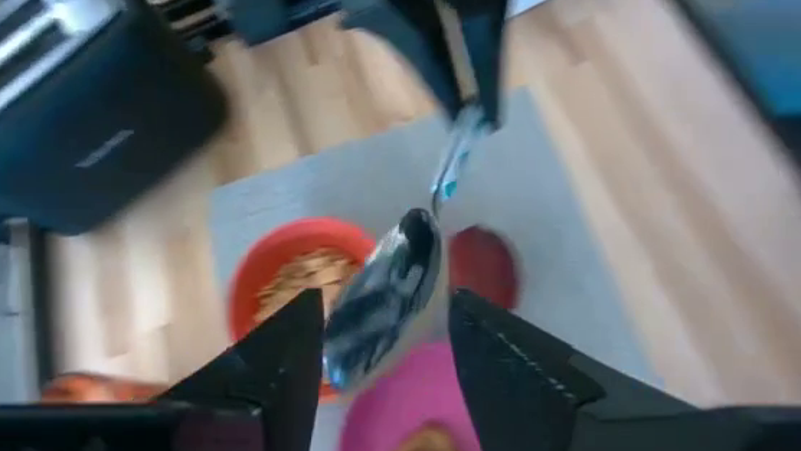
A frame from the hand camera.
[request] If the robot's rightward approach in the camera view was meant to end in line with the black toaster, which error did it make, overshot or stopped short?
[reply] overshot
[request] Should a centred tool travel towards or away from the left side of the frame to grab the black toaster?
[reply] towards
